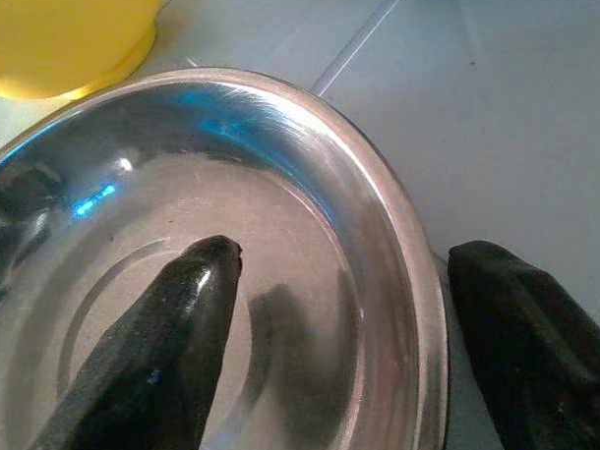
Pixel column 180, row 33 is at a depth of 19 cm.
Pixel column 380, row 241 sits 9 cm from the camera.
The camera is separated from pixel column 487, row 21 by 13 cm.
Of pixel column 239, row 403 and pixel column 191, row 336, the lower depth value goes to pixel column 191, row 336.
